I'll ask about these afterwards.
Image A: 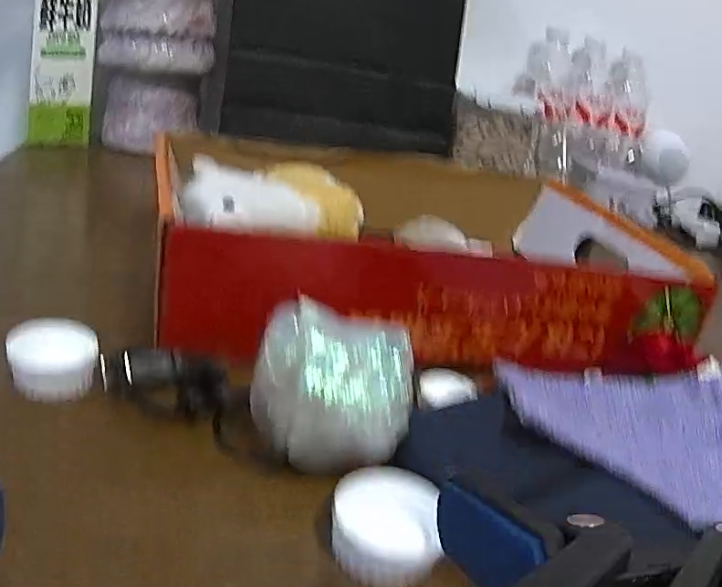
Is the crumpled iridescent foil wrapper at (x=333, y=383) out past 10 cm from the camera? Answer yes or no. yes
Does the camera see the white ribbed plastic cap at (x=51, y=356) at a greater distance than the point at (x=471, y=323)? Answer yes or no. no
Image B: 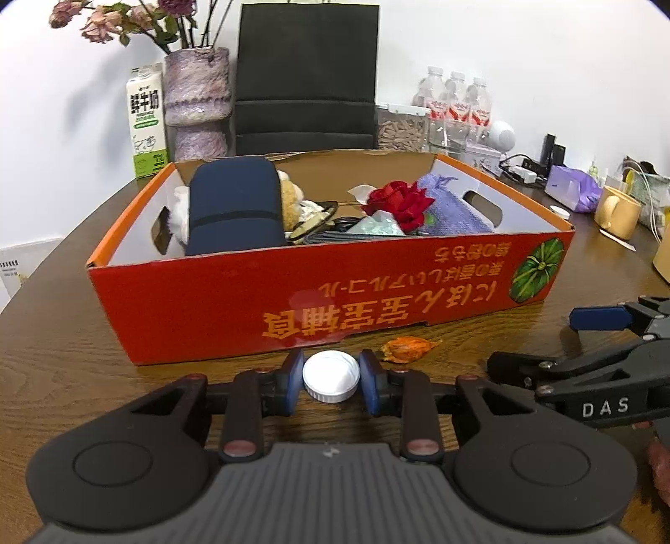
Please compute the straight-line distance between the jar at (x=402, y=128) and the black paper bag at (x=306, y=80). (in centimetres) approx. 20.6 cm
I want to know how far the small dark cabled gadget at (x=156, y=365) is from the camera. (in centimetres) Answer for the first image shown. approx. 28.4 cm
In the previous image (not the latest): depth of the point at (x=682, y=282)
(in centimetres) approx. 36.8 cm
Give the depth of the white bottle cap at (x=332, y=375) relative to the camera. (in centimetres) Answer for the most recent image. approx. 14.7 cm
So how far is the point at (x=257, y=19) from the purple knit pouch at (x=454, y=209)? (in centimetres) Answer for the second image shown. approx. 48.8 cm
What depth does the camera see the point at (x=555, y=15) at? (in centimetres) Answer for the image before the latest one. approx. 84.1 cm
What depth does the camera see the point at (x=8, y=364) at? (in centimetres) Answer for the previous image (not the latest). approx. 28.5 cm
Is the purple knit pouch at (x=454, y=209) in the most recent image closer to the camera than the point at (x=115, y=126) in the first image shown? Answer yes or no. yes
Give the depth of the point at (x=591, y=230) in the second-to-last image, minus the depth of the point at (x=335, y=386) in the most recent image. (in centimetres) 36.8 cm
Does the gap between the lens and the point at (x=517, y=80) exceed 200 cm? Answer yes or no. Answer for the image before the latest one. no
